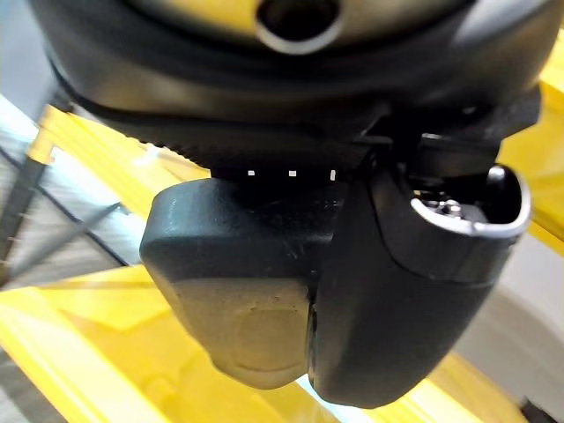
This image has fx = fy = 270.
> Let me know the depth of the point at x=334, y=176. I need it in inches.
3.6 in
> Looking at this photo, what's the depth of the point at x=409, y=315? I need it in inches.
2.7 in
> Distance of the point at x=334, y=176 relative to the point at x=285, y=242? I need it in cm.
2.8 cm
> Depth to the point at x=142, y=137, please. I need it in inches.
2.4 in
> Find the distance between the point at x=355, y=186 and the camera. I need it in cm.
6.9 cm
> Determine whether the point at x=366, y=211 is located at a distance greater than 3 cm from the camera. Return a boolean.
true
